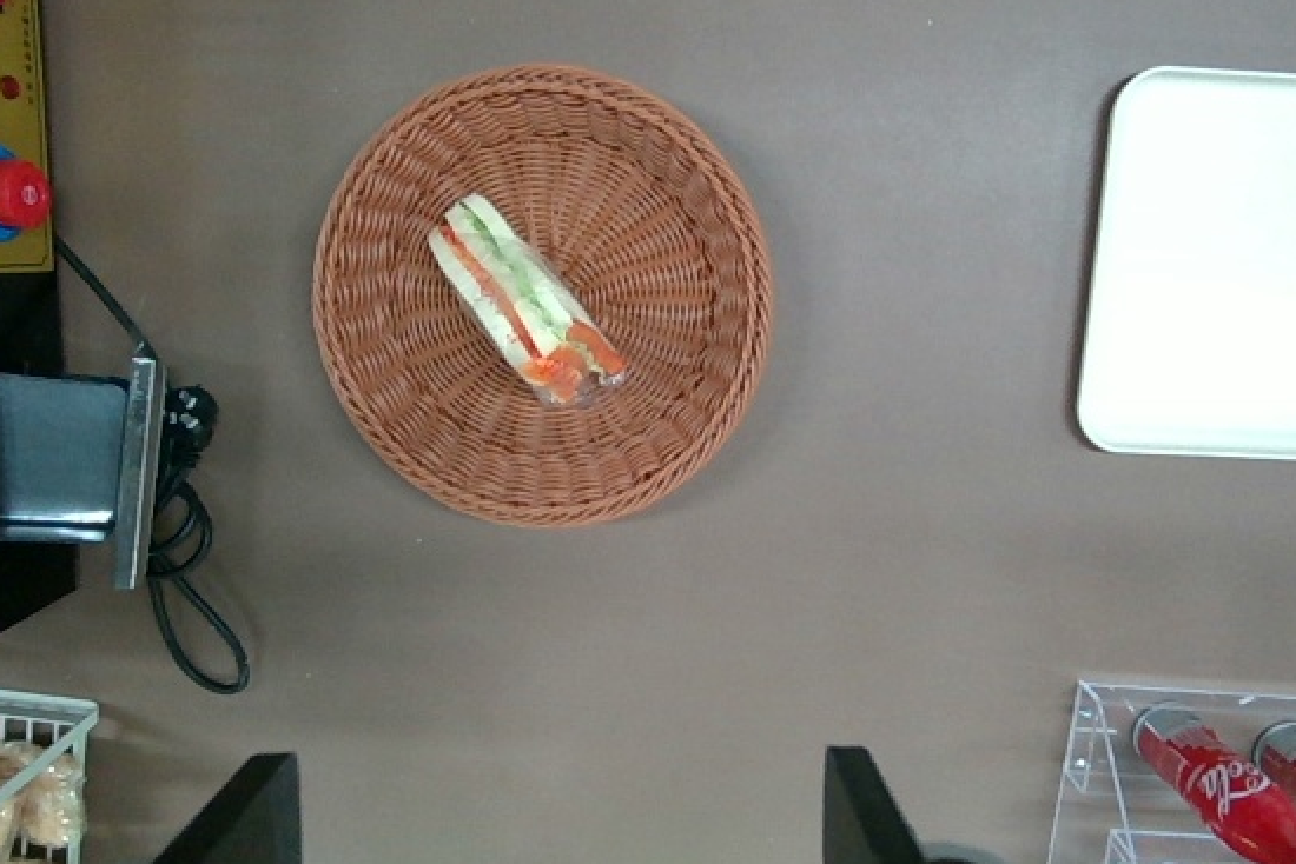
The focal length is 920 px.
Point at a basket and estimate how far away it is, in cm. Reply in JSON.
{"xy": [684, 222], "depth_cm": 59.9}
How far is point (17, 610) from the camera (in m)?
0.576
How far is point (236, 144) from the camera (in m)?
0.605
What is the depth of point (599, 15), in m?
0.594
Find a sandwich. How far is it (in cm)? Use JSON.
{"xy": [529, 302], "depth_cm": 57.1}
